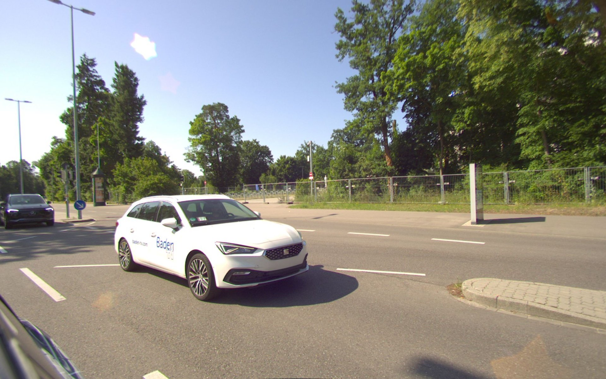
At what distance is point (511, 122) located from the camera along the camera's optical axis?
2174 cm

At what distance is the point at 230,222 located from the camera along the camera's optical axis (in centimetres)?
542

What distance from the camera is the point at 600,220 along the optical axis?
39.6 ft

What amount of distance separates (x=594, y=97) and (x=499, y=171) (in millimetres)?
5782

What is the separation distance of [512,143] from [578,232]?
12.4 m

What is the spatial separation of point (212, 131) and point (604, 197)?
2579 inches

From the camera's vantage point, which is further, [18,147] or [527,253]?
[18,147]

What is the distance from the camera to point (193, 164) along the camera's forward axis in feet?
257

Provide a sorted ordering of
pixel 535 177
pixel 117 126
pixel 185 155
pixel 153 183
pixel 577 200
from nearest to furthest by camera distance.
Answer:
pixel 577 200, pixel 535 177, pixel 153 183, pixel 117 126, pixel 185 155

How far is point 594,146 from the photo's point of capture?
17041 millimetres

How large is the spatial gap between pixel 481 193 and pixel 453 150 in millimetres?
9530

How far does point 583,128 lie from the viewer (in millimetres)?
17047

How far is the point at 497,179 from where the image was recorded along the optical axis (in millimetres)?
19967

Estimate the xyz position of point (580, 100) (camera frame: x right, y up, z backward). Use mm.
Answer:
(15824, 4772, -17662)

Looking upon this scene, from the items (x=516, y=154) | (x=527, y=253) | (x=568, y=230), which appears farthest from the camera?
(x=516, y=154)

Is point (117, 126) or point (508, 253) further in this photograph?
point (117, 126)

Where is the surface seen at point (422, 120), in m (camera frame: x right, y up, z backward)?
(10.44, 5.54, -26.44)

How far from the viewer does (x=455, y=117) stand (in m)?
20.8

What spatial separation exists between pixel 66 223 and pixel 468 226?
20.3m

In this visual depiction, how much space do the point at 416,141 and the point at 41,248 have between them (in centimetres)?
2571

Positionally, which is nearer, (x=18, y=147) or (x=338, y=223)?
(x=338, y=223)

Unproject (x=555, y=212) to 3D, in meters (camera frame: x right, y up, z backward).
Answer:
(11.81, -1.07, -14.48)

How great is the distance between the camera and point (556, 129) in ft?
60.6
